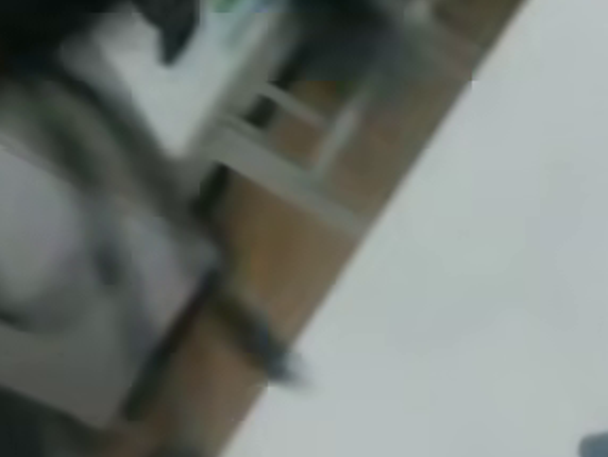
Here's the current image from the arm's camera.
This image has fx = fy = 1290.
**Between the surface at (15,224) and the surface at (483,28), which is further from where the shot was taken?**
Seen from the camera, of the surface at (483,28) and the surface at (15,224) the further one is the surface at (15,224).

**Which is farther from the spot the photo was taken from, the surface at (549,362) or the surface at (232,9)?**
Ranking the surface at (549,362) and the surface at (232,9) by depth, the farther comes out as the surface at (232,9).

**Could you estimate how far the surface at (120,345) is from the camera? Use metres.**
The range from the camera to the surface at (120,345) is 3.24 m.

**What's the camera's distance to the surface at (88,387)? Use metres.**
Judging by eye, the surface at (88,387) is 3.26 m from the camera.

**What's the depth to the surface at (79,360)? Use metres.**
The distance between the lens and the surface at (79,360) is 3.22 m.

